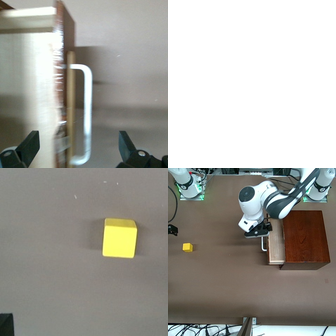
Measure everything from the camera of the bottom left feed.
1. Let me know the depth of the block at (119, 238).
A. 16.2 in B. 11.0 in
A.
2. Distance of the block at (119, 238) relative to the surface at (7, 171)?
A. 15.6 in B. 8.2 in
B.
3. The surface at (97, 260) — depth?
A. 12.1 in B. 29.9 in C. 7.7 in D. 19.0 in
D.
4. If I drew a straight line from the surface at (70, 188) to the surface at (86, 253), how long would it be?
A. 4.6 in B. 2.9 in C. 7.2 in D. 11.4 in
A.
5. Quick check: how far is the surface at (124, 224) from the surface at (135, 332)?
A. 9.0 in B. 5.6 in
A.
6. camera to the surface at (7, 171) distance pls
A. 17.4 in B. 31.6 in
A.
